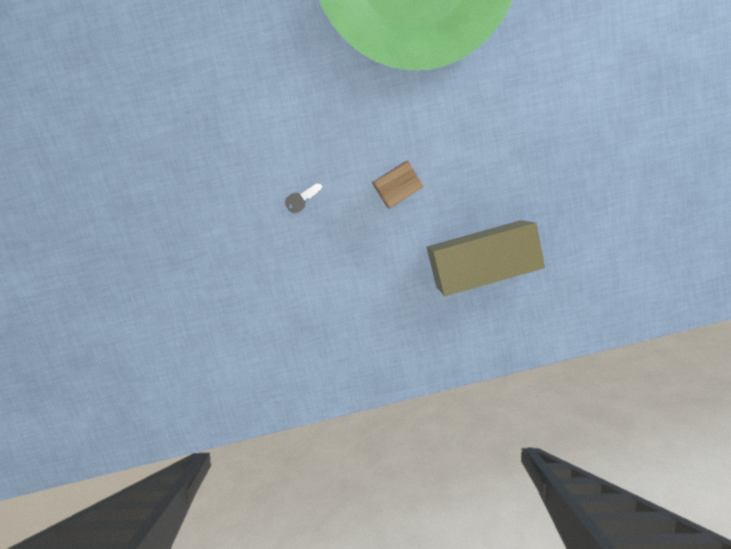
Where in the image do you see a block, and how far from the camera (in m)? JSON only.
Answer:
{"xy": [398, 184], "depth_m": 0.397}

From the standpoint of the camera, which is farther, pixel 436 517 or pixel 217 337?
pixel 436 517

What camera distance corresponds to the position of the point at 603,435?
76.6 centimetres

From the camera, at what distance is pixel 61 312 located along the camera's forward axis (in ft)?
1.436

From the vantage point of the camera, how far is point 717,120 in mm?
437

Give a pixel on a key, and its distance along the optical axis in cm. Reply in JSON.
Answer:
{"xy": [299, 199], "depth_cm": 42.6}

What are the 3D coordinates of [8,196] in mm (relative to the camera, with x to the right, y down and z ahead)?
(-338, -74, 414)

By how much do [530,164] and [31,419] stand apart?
57.8cm

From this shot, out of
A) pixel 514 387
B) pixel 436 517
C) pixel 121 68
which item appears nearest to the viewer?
pixel 121 68

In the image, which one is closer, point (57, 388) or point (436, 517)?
point (57, 388)

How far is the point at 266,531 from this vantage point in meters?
0.734

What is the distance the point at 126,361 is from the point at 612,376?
92.4cm

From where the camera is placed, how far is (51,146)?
407mm

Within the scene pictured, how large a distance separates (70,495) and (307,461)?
30.32 inches

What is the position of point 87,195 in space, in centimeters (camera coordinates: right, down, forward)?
(-26.6, -7.6, 41.7)

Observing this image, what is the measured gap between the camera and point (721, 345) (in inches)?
37.43

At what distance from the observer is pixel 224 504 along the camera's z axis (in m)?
0.827

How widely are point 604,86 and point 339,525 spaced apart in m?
0.709

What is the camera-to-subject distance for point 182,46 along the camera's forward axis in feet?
1.302
